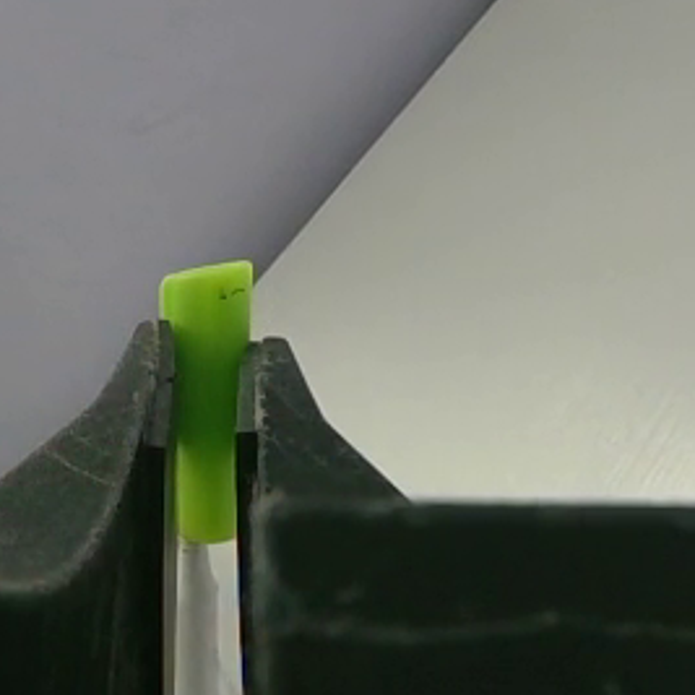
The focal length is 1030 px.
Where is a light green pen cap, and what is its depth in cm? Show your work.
Position in the image: (204, 300)
Opposite edges: (206, 266), (206, 542)
Apparent size = 542 - 266 = 276 px
True size ≈ 3.8 cm
Depth = focal length * true size / apparent size = 1030 * 3.8 / 276 = 14.2 cm
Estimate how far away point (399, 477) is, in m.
0.553
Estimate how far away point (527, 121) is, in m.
0.726
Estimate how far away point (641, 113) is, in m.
0.639
